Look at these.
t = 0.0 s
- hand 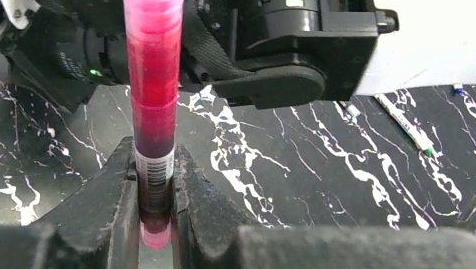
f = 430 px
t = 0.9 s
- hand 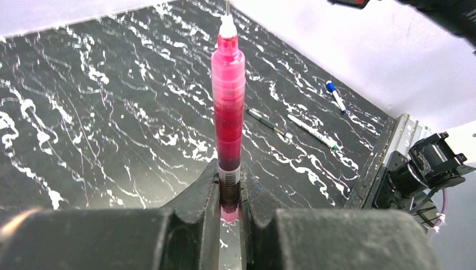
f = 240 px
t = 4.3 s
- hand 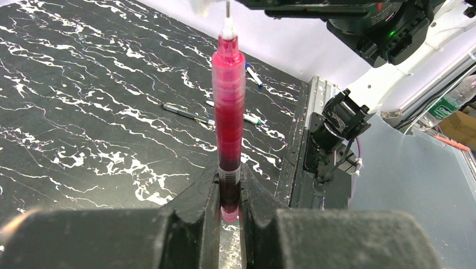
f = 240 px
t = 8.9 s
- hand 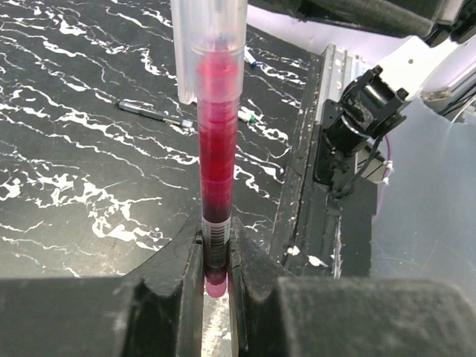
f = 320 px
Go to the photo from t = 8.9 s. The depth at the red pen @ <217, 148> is 3 in.
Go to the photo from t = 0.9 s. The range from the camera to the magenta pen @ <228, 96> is 3 in.
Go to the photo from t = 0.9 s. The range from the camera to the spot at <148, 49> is 22 in.
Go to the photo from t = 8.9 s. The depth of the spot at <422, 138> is 26 in.
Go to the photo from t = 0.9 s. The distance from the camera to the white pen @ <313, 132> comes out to 22 in.
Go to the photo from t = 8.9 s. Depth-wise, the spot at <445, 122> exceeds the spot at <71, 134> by 12 in.
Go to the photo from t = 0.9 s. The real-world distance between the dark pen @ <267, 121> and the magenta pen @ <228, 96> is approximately 18 in.
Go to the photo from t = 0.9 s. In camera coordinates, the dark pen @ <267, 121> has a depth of 21 in.
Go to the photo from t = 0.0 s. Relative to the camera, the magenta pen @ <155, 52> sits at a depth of 3 in.
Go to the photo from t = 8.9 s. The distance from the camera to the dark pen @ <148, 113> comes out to 19 in.
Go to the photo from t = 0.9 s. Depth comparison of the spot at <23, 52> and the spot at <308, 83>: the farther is the spot at <308, 83>.
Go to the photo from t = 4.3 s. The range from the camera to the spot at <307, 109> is 26 in.
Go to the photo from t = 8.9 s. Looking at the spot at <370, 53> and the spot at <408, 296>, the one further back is the spot at <370, 53>.
